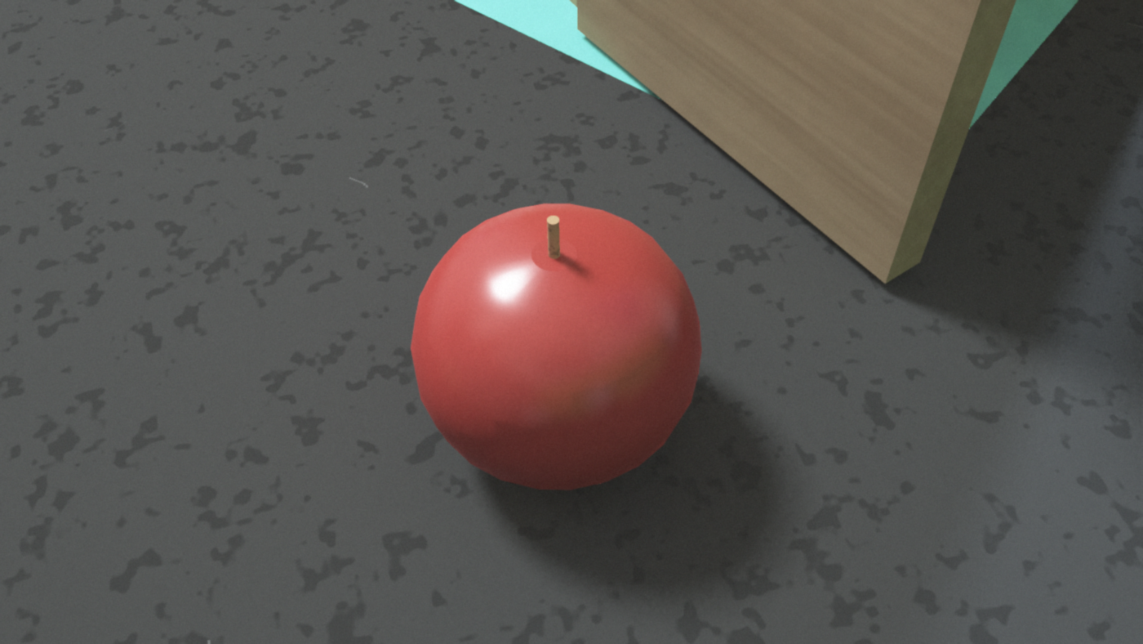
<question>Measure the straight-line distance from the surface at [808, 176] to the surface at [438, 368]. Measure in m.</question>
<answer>0.133</answer>
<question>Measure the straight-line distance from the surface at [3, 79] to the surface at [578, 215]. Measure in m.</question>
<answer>0.242</answer>
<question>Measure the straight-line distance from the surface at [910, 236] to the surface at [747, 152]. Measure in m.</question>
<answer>0.060</answer>
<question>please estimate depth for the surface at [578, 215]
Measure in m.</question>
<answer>0.228</answer>
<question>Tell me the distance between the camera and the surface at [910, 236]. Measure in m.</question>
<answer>0.279</answer>
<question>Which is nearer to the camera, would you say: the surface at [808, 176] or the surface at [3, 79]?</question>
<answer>surface at [808, 176]</answer>
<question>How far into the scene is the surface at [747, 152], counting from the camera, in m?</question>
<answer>0.316</answer>
